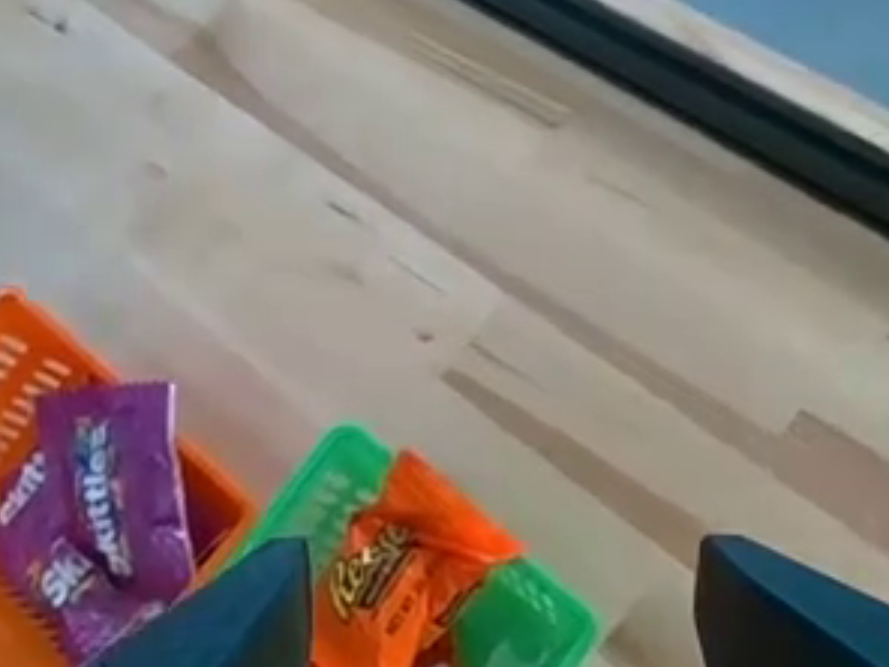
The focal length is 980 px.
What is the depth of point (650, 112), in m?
0.394
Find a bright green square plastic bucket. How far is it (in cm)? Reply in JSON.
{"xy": [527, 629], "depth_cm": 33.1}
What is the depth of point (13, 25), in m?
0.505
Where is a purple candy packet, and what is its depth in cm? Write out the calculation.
Location: (106, 434)
Edges: (102, 389), (128, 592)
Span in the image = sqrt((128 - 102)**2 + (592 - 389)**2) = 205 px
True span ~ 7.7 cm
Depth = focal length * true span / span in the image = 980 * 7.7 / 205 = 36.8 cm
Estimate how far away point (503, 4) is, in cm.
41.9
